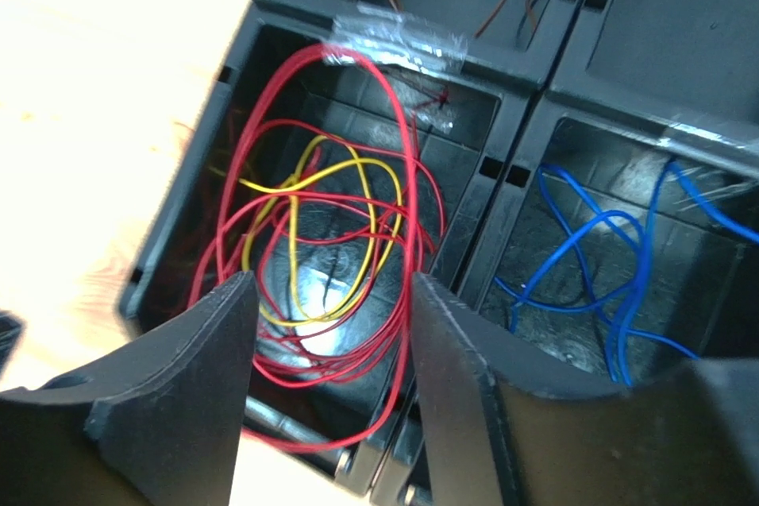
I need to move sideways to line up with the black compartment tray located at [704, 57], and the move is 17.7 cm to the right.
